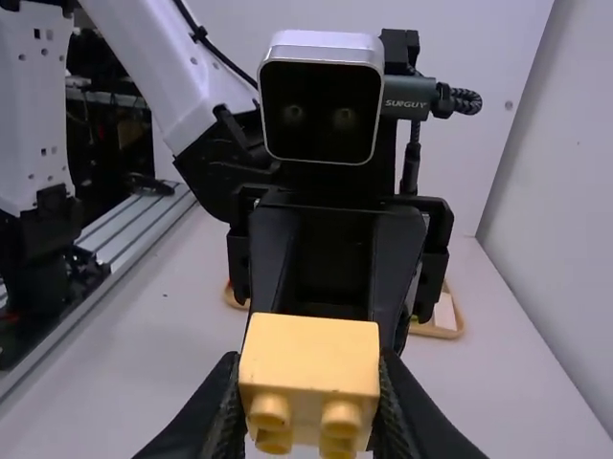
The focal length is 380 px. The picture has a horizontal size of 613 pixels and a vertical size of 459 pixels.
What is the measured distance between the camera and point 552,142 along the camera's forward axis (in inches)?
26.21

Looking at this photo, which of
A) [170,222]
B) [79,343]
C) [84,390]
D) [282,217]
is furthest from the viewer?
[170,222]

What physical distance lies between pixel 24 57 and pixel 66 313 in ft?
0.98

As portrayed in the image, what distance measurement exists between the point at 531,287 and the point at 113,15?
2.389 feet

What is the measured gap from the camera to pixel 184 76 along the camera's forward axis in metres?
0.24

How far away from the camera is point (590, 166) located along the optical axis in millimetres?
566

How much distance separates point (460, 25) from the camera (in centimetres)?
71.5

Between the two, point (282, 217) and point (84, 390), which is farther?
point (84, 390)

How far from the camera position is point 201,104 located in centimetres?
24.3

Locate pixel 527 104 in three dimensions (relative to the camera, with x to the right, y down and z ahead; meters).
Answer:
(0.450, -0.266, 0.763)

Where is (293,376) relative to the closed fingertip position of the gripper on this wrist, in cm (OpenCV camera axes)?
(-0.4, -0.3, -1.0)

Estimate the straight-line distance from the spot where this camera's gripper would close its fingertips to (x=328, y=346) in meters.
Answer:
0.01

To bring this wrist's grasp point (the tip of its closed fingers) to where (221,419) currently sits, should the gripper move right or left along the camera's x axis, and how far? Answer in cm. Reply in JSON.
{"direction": "left", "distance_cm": 1.7}

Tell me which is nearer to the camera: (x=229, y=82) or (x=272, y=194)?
(x=272, y=194)

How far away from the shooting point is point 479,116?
2.574ft

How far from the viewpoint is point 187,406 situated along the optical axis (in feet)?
0.21

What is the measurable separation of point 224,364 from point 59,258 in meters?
0.45

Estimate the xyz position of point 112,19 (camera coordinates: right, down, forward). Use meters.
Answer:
(-0.132, -0.145, 0.251)

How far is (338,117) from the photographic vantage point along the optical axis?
0.14 metres

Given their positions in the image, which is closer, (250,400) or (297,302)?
(250,400)

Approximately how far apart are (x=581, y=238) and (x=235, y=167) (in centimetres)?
56.8

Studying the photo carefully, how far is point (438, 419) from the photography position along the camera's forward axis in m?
0.06

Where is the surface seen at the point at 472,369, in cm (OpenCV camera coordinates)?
(22.6, 18.6, 51.2)

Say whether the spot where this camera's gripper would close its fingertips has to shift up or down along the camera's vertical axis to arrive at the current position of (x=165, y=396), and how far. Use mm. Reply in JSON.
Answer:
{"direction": "down", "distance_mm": 149}

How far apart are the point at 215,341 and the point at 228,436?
1.490 feet

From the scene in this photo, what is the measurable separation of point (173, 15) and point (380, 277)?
0.759 ft

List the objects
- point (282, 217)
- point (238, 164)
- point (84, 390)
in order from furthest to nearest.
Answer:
point (84, 390) → point (238, 164) → point (282, 217)
